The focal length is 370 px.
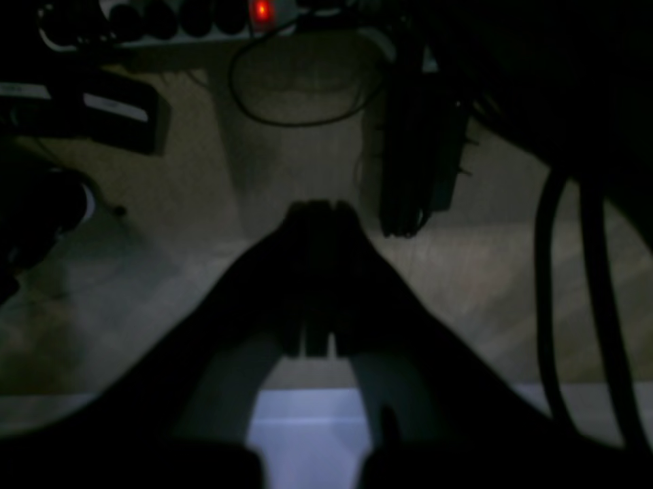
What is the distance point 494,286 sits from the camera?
0.810 metres

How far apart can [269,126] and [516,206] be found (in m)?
0.463

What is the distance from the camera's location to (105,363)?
3.217 feet

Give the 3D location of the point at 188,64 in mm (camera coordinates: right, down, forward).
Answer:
(-189, -248, 501)

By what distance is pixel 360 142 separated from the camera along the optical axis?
1.883 ft

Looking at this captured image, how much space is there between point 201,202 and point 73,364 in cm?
72.0

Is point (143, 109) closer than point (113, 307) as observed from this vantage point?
Yes

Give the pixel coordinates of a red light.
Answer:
(260,11)

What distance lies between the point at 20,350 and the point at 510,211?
1241mm

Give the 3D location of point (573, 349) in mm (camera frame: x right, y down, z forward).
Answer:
(629, 269, 961)

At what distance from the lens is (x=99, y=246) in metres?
0.717

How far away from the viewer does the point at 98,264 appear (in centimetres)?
74.7

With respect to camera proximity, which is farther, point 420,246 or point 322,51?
point 420,246

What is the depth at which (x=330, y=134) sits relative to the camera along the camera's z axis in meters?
0.566

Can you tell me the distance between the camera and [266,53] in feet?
1.615

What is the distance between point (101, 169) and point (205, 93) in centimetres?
23.8

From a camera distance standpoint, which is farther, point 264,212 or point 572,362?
point 572,362

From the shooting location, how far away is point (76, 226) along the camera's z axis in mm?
638
